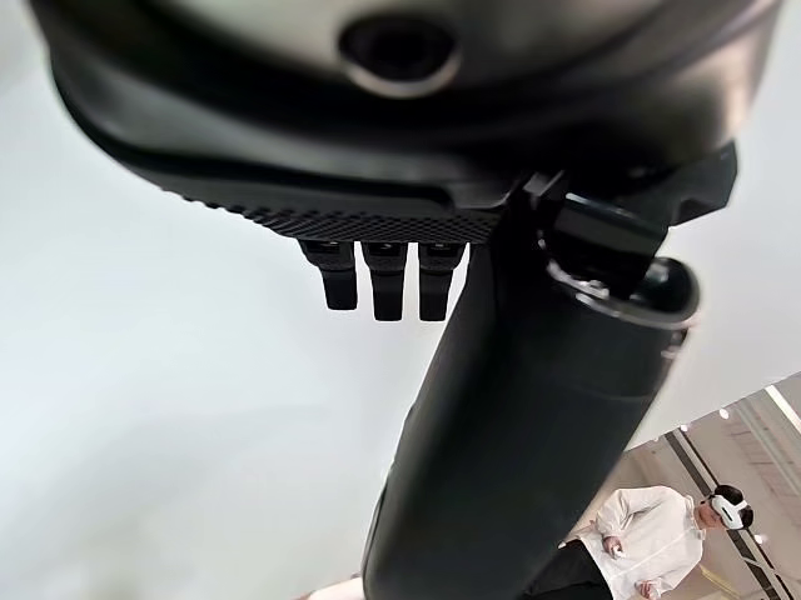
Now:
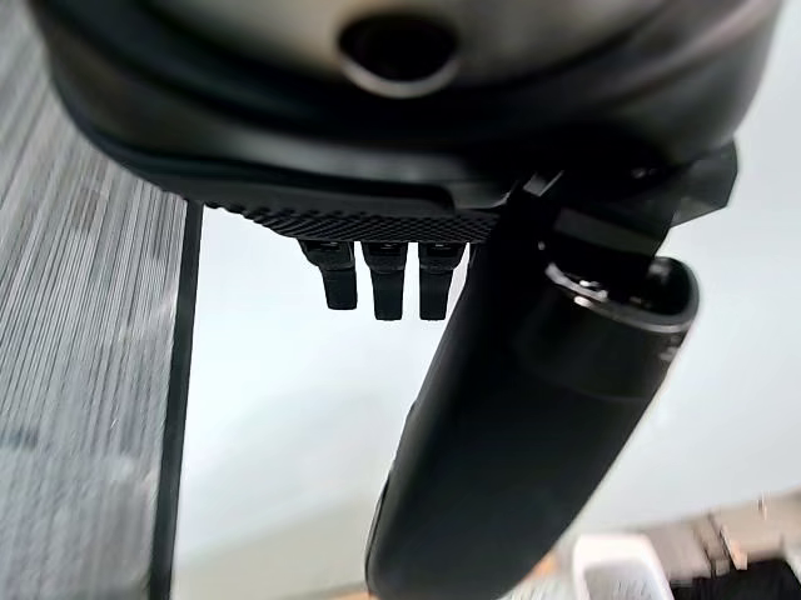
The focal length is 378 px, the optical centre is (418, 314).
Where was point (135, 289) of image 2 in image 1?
out of view
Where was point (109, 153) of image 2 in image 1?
on the gripper
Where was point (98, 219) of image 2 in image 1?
out of view
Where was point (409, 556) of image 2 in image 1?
on the gripper
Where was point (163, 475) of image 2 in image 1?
out of view
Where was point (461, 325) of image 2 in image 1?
on the gripper
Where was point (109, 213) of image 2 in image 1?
out of view
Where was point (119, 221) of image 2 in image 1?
out of view
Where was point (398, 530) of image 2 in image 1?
on the gripper
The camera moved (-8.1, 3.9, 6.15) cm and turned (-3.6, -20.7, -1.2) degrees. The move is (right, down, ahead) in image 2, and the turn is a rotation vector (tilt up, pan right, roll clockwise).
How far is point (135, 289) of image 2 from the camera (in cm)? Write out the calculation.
Match in image 1: out of view, so can't triangulate
Estimated depth ≈ 62.9 cm
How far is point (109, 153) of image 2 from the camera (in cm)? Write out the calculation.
Match in image 1: it moves with the camera, so can't triangulate
Estimated depth ≈ 5.9 cm
